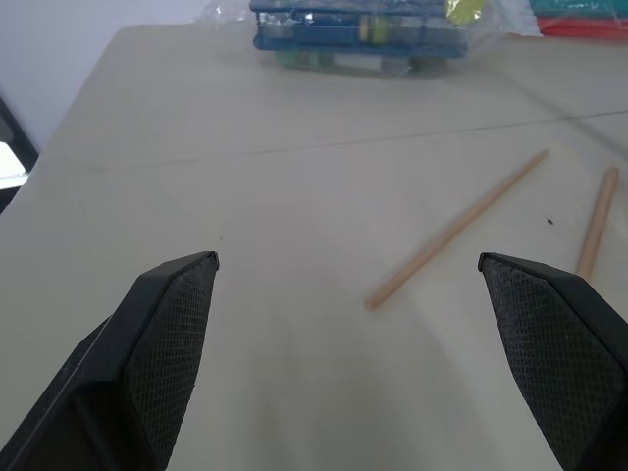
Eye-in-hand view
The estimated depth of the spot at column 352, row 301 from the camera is 0.21 m.
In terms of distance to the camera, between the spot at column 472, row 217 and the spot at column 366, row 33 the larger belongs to the spot at column 366, row 33.
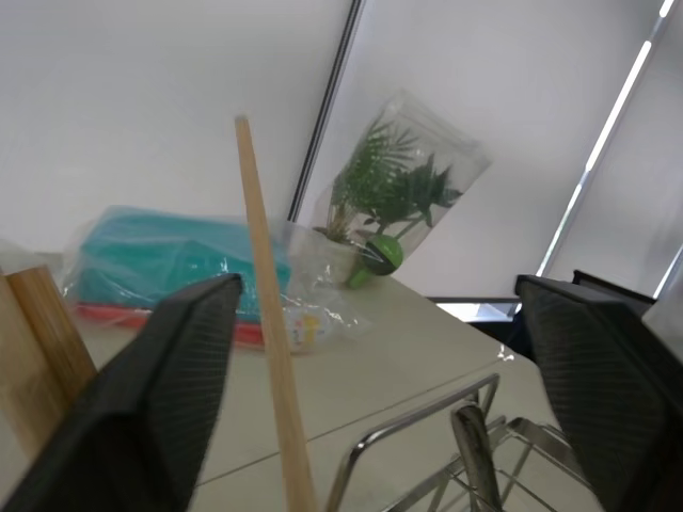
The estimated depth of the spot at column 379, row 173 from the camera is 0.67 m.
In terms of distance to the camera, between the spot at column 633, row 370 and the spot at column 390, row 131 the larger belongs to the spot at column 390, row 131.
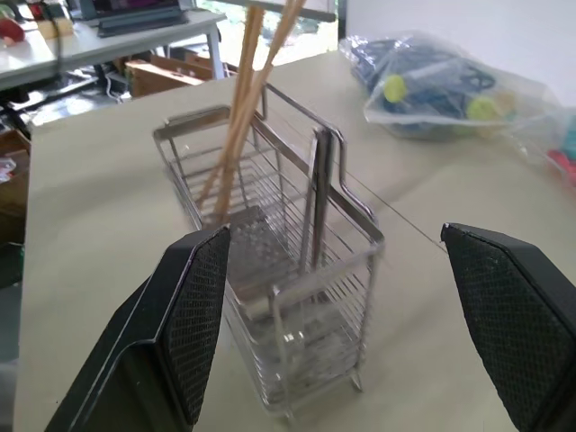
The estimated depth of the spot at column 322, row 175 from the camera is 0.21 m.
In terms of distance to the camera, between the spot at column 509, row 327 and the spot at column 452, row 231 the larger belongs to the spot at column 452, row 231.
